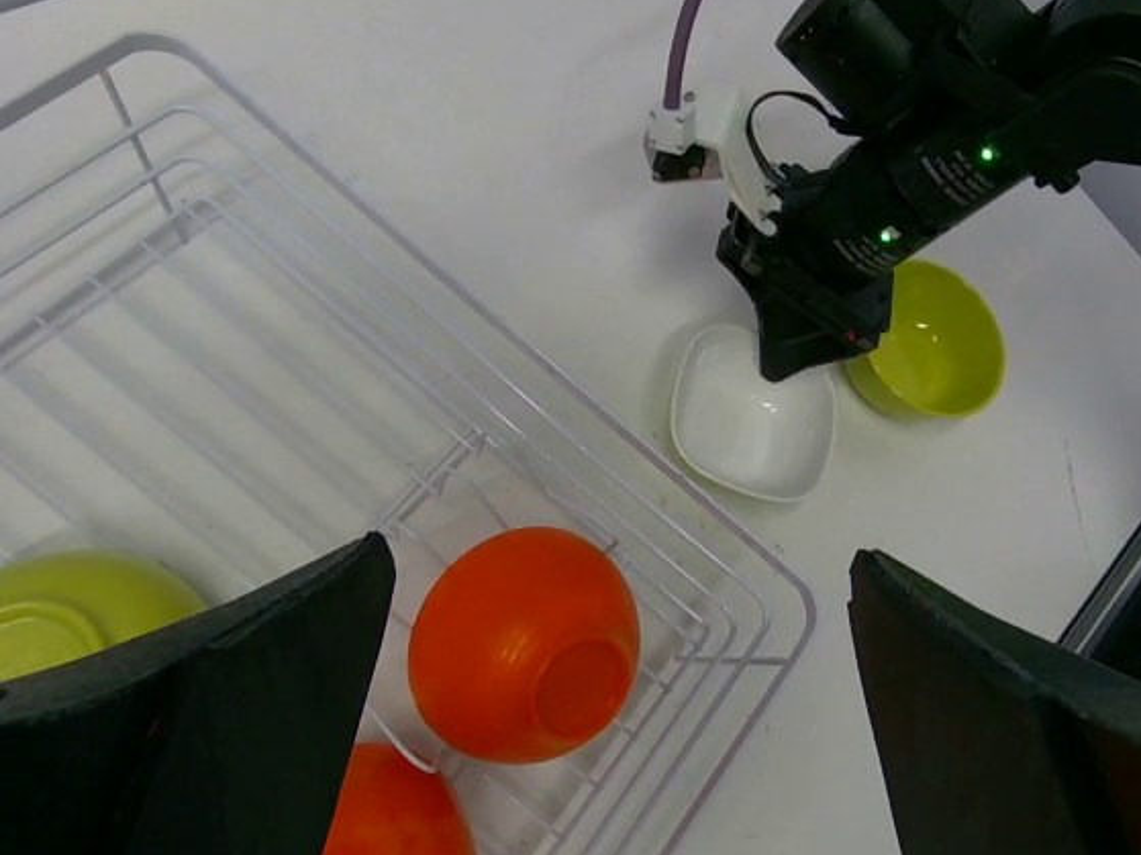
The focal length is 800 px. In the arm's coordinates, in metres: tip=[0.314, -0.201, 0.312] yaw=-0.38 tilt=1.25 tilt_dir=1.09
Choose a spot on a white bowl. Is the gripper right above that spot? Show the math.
White bowl: at (760, 437)
Where the gripper would land: (488, 671)
Error right in the picture ~ 0.171 m
Error up in the picture ~ 0.165 m
Picture right, in the arm's axes = (cos(yaw), sin(yaw)) = (cos(-0.38), sin(-0.38)) = (0.929, -0.371)
Picture up, in the arm's axes = (-sin(yaw), cos(yaw)) = (0.371, 0.929)
Move = error right * picture right + error up * picture up = 0.171 * (0.929, -0.371) + 0.165 * (0.371, 0.929) = (0.220, 0.090) m
Target = tip + move = (0.314, -0.201) + (0.220, 0.090) = (0.534, -0.111) m
Distance to move = sqrt(0.220**2 + 0.090**2) = 0.238 m
Lined up (within 0.02 m)? 0.238 >= 0.02, so no
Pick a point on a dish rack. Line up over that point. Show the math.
Dish rack: at (247, 380)
Where the gripper would land: (488, 671)
Error right in the picture ~ -0.131 m
Error up in the picture ~ 0.155 m
Picture right, in the arm's axes = (cos(yaw), sin(yaw)) = (cos(-0.38), sin(-0.38)) = (0.929, -0.371)
Picture up, in the arm's axes = (-sin(yaw), cos(yaw)) = (0.371, 0.929)
Move = error right * picture right + error up * picture up = -0.131 * (0.929, -0.371) + 0.155 * (0.371, 0.929) = (-0.064, 0.193) m
Target = tip + move = (0.314, -0.201) + (-0.064, 0.193) = (0.250, -0.008) m
Distance to move = sqrt((-0.064)**2 + 0.193**2) = 0.203 m
Lined up to begin with (within 0.02 m)? 0.203 >= 0.02, so no
